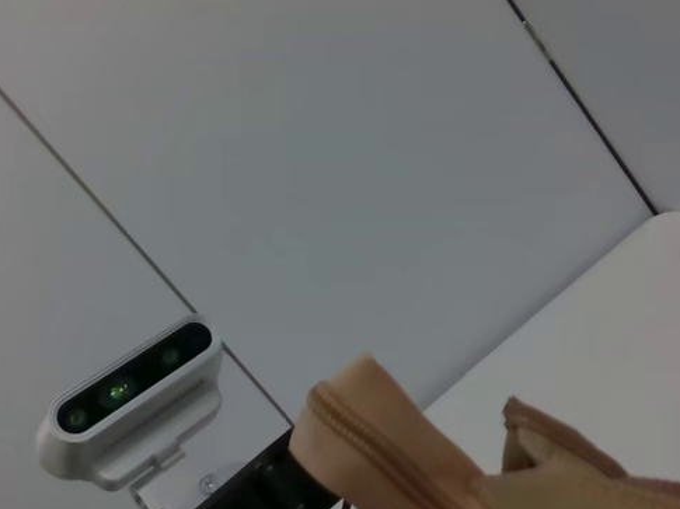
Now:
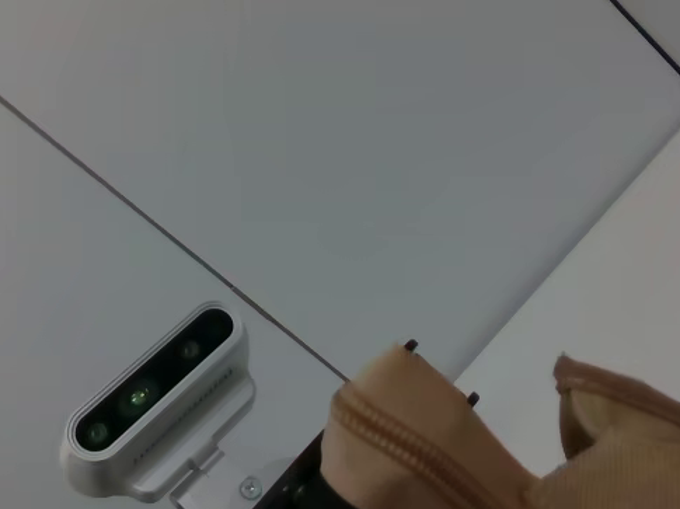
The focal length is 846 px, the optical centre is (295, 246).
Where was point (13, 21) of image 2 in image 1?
[34, 34]
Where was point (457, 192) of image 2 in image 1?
[420, 260]
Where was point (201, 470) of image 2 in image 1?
[161, 467]
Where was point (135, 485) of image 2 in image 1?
[101, 472]
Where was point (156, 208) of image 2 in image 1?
[138, 229]
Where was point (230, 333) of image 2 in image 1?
[208, 346]
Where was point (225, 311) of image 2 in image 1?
[206, 326]
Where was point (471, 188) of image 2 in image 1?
[433, 258]
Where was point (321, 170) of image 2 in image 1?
[298, 218]
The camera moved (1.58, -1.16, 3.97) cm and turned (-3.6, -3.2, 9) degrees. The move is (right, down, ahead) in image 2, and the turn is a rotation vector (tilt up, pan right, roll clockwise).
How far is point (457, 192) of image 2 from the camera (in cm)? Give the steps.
In image 1: (420, 260)
Lens distortion: small
Without the rotation = (420, 260) rotated by (3.6, 3.2, -9) degrees = (465, 183)
Parallax in y = 183 - 192 = -9 px, too small to triangulate
Depth ≈ 74.5 cm
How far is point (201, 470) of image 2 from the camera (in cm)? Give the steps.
In image 1: (161, 467)
Lens distortion: small
Without the rotation = (161, 467) rotated by (3.6, 3.2, -9) degrees = (242, 424)
Parallax in y = 424 - 470 = -46 px
Pixels from centre = 424 - 246 = 178 px
Depth = (focal length × move down - pixels from centre × move ahead) / parallax = (846 × (-1.16) - 178 × 3.97) / (-46) = (-981.36 - 706.66) / (-46) = -1688.02 / (-46) = 36.7 cm
